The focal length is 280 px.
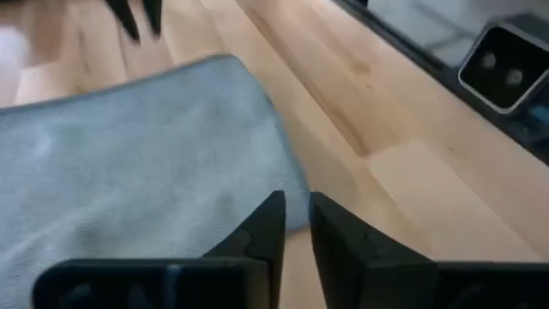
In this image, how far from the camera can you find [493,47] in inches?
6.65

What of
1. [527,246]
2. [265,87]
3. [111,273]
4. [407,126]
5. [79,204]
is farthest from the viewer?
[265,87]

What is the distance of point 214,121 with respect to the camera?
0.203 metres

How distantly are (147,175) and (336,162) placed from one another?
12.0cm

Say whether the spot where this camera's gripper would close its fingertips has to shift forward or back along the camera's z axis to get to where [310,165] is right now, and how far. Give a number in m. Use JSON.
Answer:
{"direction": "forward", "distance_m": 0.065}

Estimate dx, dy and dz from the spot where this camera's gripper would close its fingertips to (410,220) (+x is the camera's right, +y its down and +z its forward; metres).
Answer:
(0.062, 0.015, 0.039)

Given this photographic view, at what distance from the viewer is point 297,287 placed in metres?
0.131

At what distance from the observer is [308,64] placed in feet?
0.787

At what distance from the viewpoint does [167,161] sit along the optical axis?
0.600 ft

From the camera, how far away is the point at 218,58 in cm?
25.0

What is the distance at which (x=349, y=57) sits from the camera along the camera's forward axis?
0.242m

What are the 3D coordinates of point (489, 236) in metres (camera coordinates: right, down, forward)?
(0.109, 0.041, 0.140)

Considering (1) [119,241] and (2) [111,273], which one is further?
(1) [119,241]

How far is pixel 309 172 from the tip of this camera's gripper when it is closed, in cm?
6.3

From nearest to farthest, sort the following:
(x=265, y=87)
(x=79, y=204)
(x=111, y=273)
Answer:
(x=111, y=273), (x=79, y=204), (x=265, y=87)

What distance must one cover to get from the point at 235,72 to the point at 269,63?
0.105 feet

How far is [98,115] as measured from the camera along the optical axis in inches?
8.43

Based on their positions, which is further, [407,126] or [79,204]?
[407,126]

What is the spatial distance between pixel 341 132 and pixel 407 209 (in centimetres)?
6.5

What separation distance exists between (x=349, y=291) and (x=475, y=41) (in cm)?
19.1

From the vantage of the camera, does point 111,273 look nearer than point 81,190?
Yes

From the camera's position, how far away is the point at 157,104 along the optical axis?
0.716 feet

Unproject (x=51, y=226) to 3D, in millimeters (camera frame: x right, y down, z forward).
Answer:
(-130, 40, 158)

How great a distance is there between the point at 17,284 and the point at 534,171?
0.288 metres

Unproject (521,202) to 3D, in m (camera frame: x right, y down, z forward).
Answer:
(0.134, 0.025, 0.150)

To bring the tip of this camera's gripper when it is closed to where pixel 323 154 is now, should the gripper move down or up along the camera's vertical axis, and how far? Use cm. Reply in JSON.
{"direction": "up", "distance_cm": 2.1}

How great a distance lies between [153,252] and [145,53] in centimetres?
20.4
